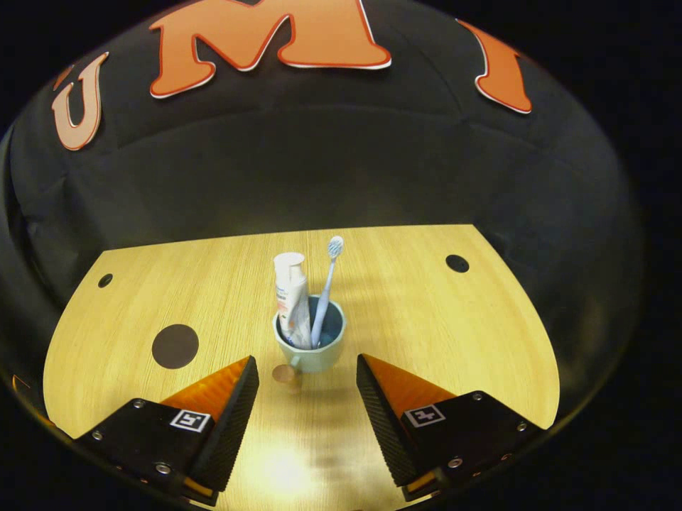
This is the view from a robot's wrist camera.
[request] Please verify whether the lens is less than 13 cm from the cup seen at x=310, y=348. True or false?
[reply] false
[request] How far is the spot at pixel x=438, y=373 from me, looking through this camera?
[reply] around 26.4 cm
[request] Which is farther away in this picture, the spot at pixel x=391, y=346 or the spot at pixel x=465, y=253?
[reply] the spot at pixel x=465, y=253
